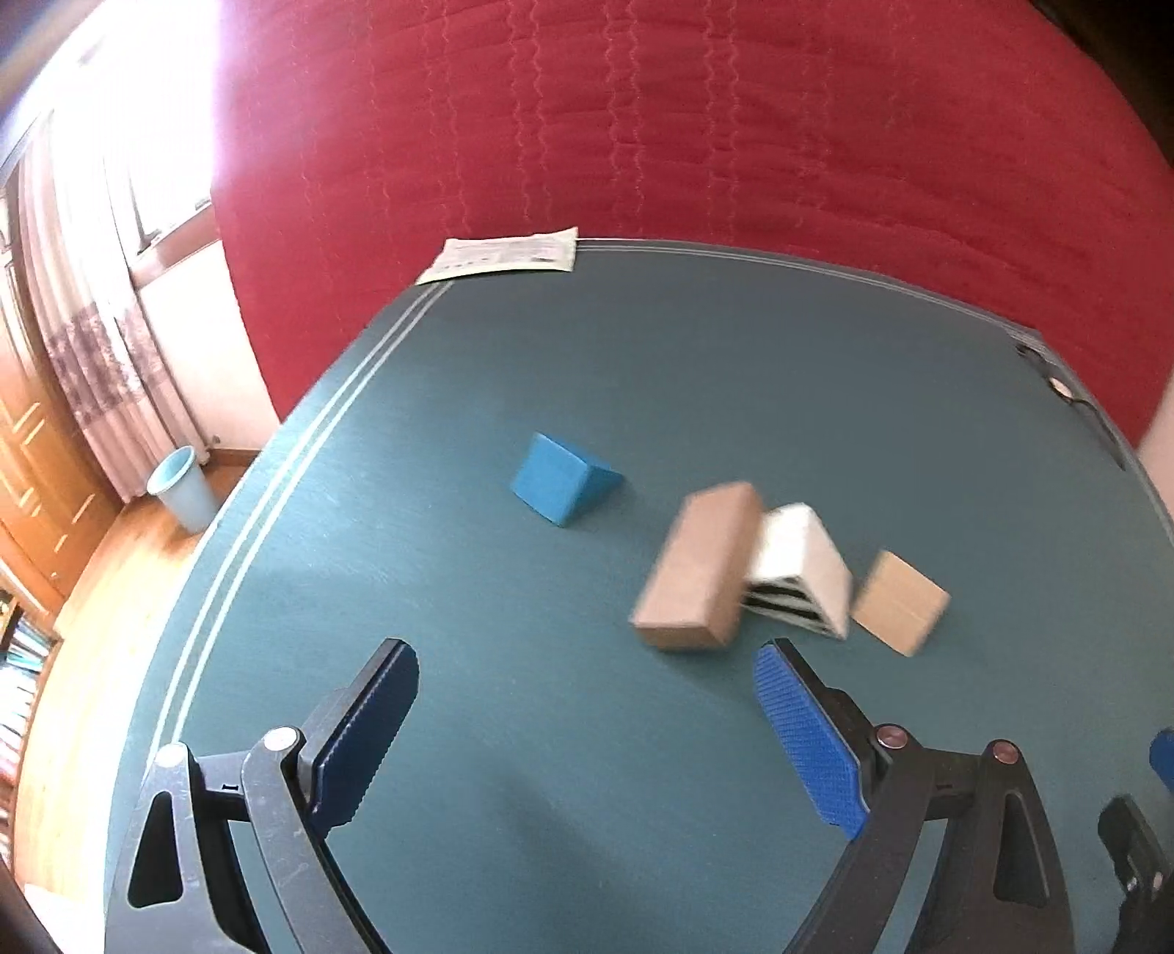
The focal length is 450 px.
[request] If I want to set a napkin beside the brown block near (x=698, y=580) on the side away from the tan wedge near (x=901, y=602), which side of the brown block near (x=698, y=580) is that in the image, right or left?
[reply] left
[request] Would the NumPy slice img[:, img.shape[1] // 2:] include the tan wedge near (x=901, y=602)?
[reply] yes
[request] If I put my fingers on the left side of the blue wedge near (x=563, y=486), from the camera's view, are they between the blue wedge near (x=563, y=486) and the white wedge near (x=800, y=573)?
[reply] no
